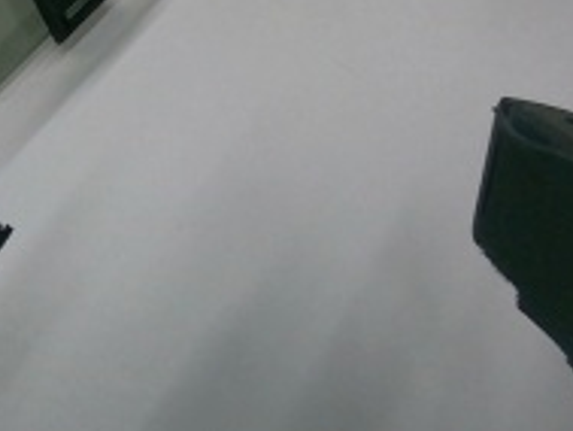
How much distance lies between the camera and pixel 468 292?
5.37 inches

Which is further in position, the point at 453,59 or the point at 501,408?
the point at 453,59

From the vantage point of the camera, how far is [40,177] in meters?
0.16

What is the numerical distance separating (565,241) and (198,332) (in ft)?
0.24

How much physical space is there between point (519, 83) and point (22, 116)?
129 millimetres

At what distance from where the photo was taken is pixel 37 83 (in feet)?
0.59

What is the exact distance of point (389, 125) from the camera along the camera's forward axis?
0.16 metres

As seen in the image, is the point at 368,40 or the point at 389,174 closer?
the point at 389,174

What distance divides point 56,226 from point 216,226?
39 millimetres

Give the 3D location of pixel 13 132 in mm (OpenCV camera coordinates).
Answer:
(-74, -23, 170)

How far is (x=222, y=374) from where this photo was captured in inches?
5.09

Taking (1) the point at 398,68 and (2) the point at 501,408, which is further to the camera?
(1) the point at 398,68

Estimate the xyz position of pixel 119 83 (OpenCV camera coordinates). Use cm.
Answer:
(-4.7, -3.7, 17.7)

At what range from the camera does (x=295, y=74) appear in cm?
17.4

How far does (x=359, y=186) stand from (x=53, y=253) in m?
0.07

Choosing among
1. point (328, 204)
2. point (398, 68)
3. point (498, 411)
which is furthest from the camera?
point (398, 68)

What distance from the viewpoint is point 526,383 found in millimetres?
126

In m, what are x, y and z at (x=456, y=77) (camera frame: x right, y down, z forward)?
(0.041, -0.035, 0.169)

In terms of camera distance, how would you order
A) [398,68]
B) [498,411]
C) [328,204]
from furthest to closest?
[398,68] > [328,204] > [498,411]

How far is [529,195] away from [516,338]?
0.157 ft

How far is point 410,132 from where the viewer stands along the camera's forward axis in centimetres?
16.0

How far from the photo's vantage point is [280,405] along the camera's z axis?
0.13 metres

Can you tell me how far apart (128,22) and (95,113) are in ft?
0.12
